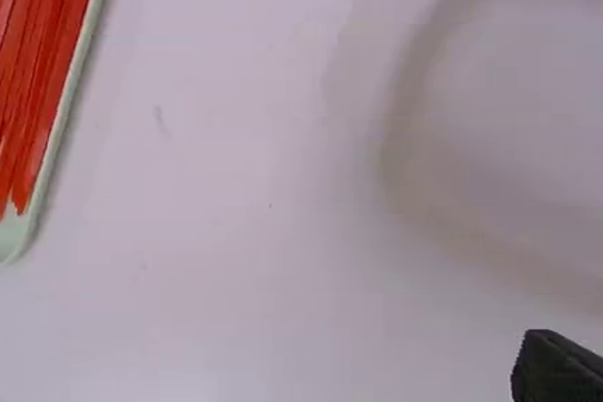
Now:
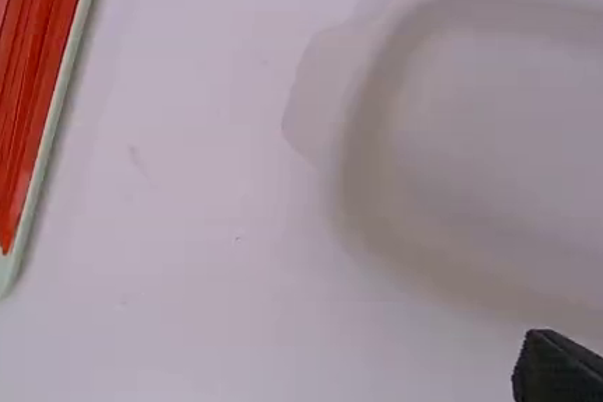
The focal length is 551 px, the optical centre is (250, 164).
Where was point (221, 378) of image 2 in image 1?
[241, 349]
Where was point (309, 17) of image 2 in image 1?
out of view
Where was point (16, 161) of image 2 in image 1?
[33, 118]
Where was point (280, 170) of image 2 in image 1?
[312, 137]
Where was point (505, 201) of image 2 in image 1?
[548, 177]
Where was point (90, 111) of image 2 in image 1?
[113, 68]
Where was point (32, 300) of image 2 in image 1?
[47, 262]
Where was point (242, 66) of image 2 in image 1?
[277, 27]
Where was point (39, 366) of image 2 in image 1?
[52, 330]
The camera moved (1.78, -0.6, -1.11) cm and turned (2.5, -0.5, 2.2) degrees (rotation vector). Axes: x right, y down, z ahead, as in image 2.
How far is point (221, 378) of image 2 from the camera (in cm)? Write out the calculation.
Match in image 1: (241, 349)
Lens distortion: small
Corrected for the turn = (241, 349) rotated by (-2.5, 0.5, -2.2) degrees = (253, 376)
Shift in x = 253 - 221 = 32 px
Pixels from centre = 253 - 250 = 3 px
Depth = (focal length · move right - pixels from centre · move ahead) / shift = (551 · 1.78 - 3 · (-1.11)) / 32 = (980.78 - (-3.33)) / 32 = 984.11 / 32 = 30.8 cm
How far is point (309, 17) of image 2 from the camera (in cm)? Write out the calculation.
Match in image 1: out of view, so can't triangulate
Estimated depth ≈ 28.2 cm
